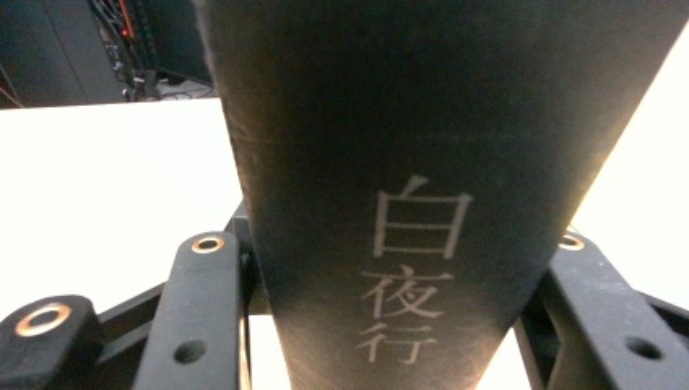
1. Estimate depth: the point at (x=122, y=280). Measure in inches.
7.1 inches
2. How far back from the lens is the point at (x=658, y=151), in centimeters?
31.3 centimeters
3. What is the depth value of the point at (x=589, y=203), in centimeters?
24.9 centimeters
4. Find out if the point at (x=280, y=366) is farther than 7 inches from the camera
No
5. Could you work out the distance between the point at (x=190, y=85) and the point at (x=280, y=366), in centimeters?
202.4 centimeters
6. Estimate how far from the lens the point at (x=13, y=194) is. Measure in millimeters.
229 millimeters
